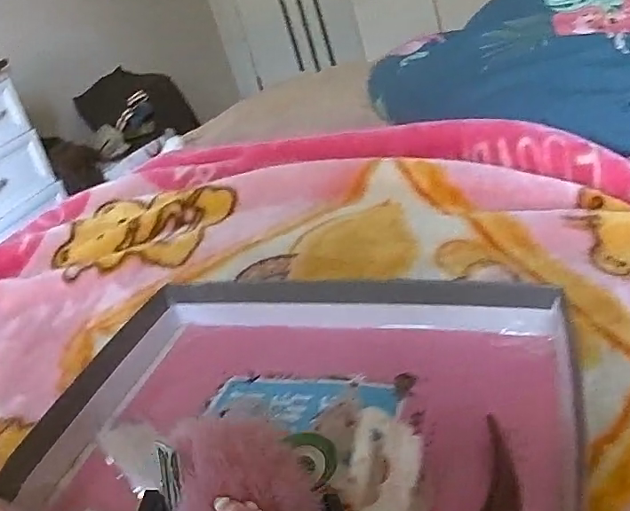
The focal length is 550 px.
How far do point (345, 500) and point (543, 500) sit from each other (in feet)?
0.338

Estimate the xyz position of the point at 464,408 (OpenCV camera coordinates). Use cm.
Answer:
(8.9, 8.6, 30.2)

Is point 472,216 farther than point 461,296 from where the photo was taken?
Yes

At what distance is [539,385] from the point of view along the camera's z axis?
30.7 centimetres

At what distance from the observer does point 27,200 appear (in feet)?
4.942

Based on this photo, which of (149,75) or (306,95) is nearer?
(306,95)

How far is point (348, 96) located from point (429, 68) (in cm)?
51.7

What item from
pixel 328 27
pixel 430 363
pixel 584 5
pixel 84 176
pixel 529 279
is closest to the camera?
pixel 430 363

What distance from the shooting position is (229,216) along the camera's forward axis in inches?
25.41

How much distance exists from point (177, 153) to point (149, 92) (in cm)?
159.2

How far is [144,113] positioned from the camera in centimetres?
216.5

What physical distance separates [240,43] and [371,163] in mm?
3159

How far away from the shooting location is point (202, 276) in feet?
1.696

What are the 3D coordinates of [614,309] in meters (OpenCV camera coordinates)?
(0.220, 0.028, 0.356)

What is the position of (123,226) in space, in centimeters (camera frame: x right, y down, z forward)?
(-23.0, -4.1, 63.6)

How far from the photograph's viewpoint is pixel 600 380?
11.89 inches

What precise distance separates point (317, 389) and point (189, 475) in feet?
0.797

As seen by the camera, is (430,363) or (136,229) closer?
(430,363)

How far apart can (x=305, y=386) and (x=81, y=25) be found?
8.092 ft

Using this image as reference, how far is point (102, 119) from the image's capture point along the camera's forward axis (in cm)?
217.3

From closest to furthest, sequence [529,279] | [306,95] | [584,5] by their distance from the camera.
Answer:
[529,279] < [584,5] < [306,95]

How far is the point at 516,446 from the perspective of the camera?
0.268 metres

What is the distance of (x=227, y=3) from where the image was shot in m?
3.295
